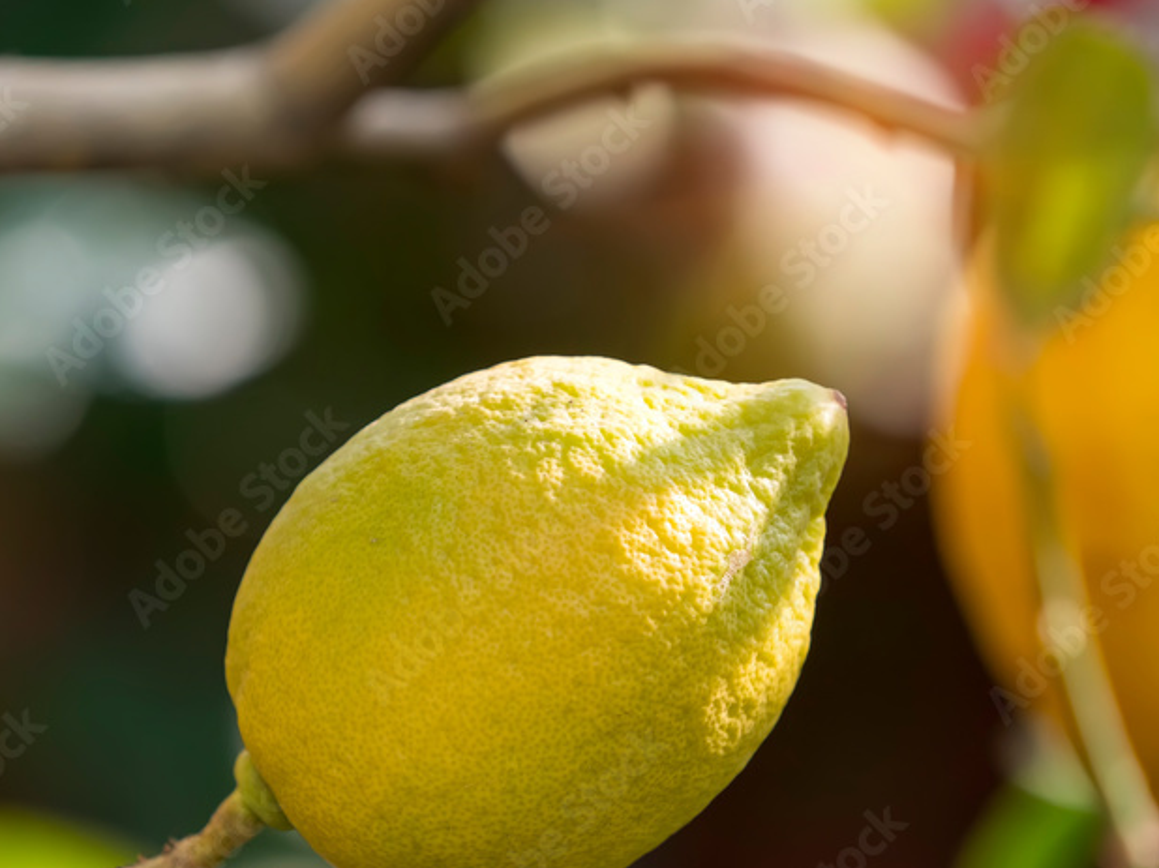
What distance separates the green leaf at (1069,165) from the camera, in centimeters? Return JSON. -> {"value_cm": 30.0}
